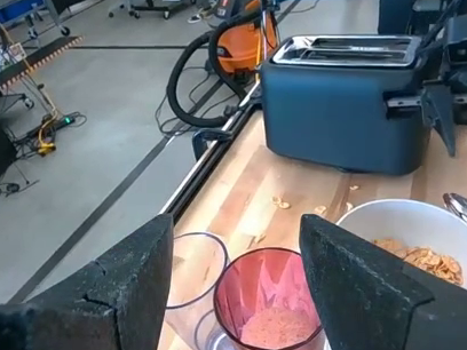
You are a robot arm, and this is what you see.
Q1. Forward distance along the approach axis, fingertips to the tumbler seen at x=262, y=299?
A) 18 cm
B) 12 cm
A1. A

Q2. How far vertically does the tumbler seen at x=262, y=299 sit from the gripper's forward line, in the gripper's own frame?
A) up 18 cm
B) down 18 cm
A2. B

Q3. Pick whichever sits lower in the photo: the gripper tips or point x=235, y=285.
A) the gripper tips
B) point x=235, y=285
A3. B

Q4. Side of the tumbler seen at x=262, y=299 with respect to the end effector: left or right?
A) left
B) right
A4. B

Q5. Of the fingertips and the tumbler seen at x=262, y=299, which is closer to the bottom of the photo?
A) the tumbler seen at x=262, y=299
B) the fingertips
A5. A

